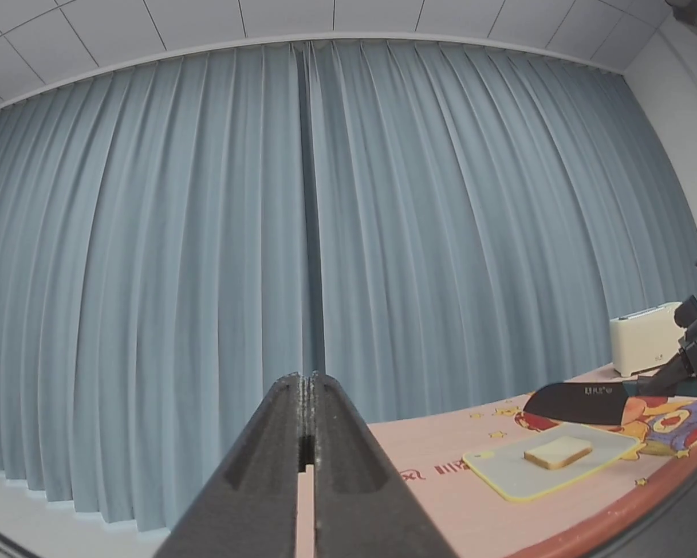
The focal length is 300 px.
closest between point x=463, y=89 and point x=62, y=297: point x=62, y=297
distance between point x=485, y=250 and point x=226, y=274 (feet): 4.1
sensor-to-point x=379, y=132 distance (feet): 4.8
